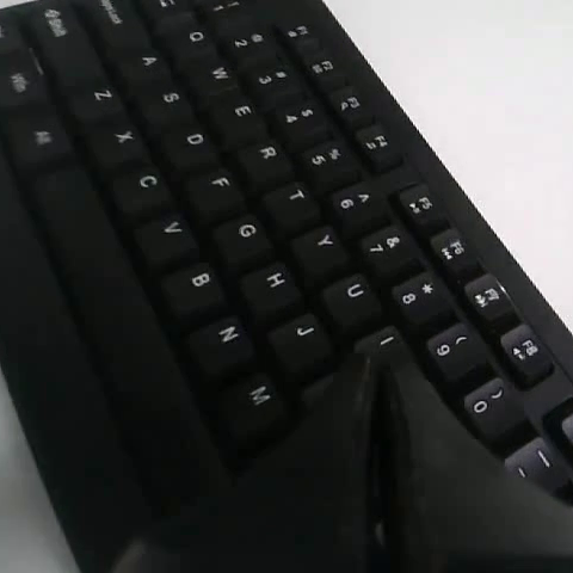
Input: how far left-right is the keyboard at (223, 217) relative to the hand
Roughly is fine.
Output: 46 mm to the left.
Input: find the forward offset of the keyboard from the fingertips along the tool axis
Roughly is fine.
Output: 73 mm.
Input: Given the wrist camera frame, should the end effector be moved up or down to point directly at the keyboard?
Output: Up.
